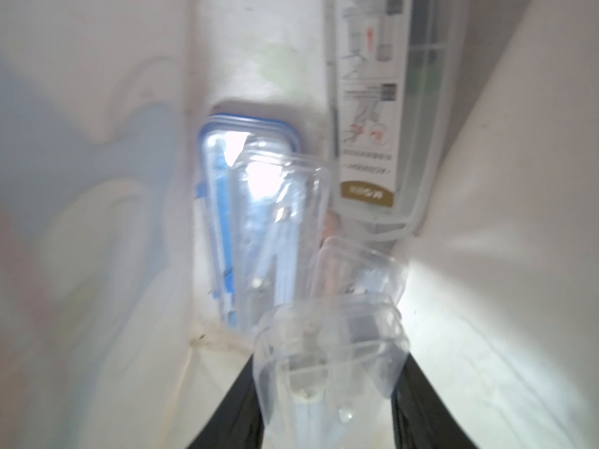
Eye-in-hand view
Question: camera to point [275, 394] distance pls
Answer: 2.8 inches

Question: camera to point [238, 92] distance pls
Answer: 4.2 inches

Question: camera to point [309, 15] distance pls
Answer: 3.4 inches

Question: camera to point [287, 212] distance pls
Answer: 4.9 inches

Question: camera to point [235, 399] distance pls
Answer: 2.8 inches

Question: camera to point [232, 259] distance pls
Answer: 6.2 inches

